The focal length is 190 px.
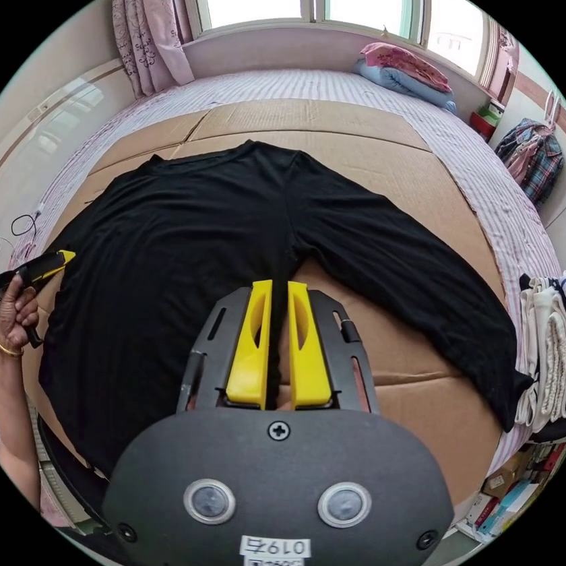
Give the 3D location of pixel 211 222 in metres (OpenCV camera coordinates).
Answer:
(-0.146, -0.124, 0.364)

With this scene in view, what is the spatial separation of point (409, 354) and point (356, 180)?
39.2 centimetres

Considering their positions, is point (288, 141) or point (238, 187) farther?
point (288, 141)

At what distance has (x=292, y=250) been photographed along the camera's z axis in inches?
12.34

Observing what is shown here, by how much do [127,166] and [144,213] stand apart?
478mm

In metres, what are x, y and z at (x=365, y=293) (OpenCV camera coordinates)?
(0.132, 0.016, 0.289)

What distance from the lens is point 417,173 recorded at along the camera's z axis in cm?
42.7

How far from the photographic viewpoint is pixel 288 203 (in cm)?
36.9

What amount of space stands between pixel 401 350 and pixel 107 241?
2.292ft

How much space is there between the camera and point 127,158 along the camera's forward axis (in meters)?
0.590

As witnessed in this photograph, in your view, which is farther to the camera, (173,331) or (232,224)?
(232,224)

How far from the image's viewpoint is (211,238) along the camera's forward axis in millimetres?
345

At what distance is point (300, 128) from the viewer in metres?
0.534

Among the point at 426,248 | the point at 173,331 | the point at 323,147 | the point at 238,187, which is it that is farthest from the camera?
the point at 323,147

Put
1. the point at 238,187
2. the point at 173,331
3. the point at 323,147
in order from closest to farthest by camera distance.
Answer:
1. the point at 173,331
2. the point at 238,187
3. the point at 323,147

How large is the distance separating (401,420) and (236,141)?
81.7 cm

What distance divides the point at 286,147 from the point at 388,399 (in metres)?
0.635

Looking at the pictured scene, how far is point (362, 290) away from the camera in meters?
0.291

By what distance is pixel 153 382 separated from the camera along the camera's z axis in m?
0.245

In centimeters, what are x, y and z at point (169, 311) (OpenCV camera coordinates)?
(-19.5, 4.9, 29.1)

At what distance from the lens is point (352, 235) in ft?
1.090

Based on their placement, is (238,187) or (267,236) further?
(238,187)

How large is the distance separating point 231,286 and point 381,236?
0.289m
